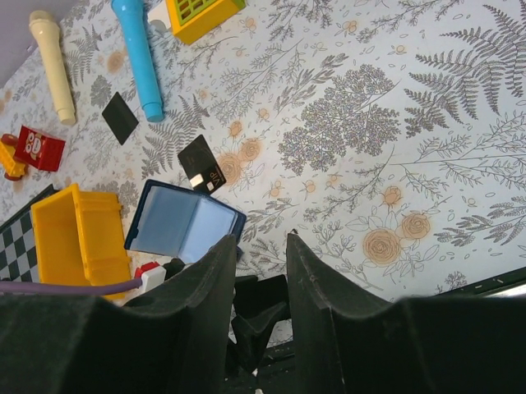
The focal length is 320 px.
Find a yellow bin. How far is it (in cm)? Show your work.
Position in the image: (83, 254)
Opposite edges: (35, 241), (122, 230)
Apparent span = √((122 - 35)² + (241 - 230)²) = 88 px
Real span ≈ 13.2 cm
Distance from the camera = focal length · real span / apparent span = 320 · 13.2 / 88 = 48.0 cm
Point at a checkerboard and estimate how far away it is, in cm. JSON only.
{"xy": [19, 267], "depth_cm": 62.5}
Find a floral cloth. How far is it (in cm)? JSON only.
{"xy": [360, 122], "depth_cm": 36.5}
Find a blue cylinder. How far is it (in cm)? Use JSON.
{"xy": [128, 11], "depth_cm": 50.0}
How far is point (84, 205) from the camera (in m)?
0.470
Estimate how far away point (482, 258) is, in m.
0.306
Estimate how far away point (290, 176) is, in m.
0.401
